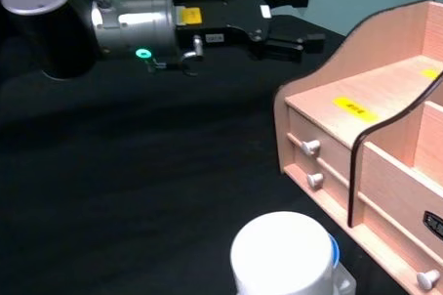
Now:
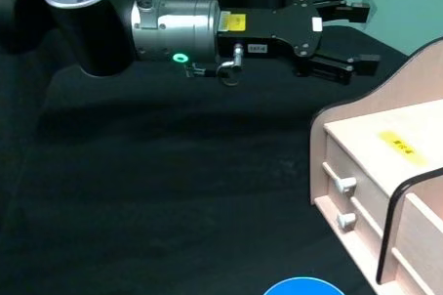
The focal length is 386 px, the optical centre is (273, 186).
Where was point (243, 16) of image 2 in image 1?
[197, 9]
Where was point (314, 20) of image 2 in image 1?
[262, 7]
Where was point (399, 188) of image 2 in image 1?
[357, 138]
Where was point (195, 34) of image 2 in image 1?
[156, 30]
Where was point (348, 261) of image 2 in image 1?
[322, 214]
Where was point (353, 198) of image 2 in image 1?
[319, 159]
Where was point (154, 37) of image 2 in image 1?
[117, 36]
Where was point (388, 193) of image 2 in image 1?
[349, 146]
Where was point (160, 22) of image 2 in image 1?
[121, 21]
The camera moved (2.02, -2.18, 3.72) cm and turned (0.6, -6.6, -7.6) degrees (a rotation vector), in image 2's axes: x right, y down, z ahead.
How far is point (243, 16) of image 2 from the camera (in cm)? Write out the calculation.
Match in image 1: (197, 9)
Lens distortion: small
Without the rotation = (197, 9) rotated by (-0.6, 6.6, 7.6) degrees = (266, 11)
Parallax in x = 266 - 243 = 23 px
Pixels from centre = 266 - 273 = -7 px
Depth = (focal length × move right - pixels from centre × move ahead) / parallax = (386 × 2.02 - (-7) × 3.72) / 23 = (779.72 - (-26.04)) / 23 = 805.76 / 23 = 35.0 cm
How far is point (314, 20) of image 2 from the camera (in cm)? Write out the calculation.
Match in image 1: (262, 7)
Lens distortion: small
Without the rotation = (262, 7) rotated by (-0.6, 6.6, 7.6) degrees = (330, 14)
Parallax in x = 330 - 314 = 16 px
Pixels from centre = 330 - 273 = 57 px
Depth = (focal length × move right - pixels from centre × move ahead) / parallax = (386 × 2.02 - 57 × 3.72) / 16 = (779.72 - 212.04) / 16 = 567.68 / 16 = 35.5 cm
